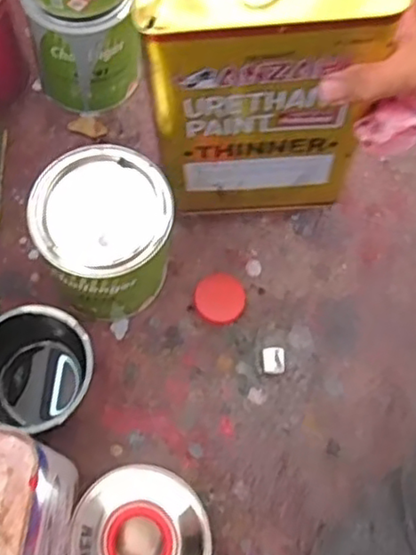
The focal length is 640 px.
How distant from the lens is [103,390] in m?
0.565

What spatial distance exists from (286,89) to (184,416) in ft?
0.952

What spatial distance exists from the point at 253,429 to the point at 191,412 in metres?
0.054

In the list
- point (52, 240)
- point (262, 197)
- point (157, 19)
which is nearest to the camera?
point (157, 19)

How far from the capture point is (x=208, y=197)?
1.874 feet

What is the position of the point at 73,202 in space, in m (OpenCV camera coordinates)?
(-0.104, -0.058, 0.480)

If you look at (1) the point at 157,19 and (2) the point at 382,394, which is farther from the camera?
(2) the point at 382,394

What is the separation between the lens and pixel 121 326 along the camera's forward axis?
1.916 feet

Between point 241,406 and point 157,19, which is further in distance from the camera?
point 241,406

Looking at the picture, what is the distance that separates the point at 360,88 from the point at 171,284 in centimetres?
26.2

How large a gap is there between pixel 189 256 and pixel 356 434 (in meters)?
0.211

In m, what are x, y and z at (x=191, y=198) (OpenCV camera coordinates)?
(-0.015, -0.071, 0.573)

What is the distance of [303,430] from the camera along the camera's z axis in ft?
1.874

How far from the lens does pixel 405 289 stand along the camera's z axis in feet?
2.046

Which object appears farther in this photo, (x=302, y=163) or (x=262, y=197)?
(x=262, y=197)

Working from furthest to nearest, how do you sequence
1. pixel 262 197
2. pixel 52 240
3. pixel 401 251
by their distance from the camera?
1. pixel 401 251
2. pixel 262 197
3. pixel 52 240

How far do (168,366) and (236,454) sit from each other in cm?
9.2

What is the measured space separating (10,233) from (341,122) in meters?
0.332

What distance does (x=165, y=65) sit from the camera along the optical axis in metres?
0.400

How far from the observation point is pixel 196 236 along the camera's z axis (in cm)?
62.2

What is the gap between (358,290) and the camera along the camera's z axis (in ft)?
2.027

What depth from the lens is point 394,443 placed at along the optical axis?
1.887 feet

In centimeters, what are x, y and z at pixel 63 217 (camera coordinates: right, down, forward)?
(-11.0, -4.5, 47.5)
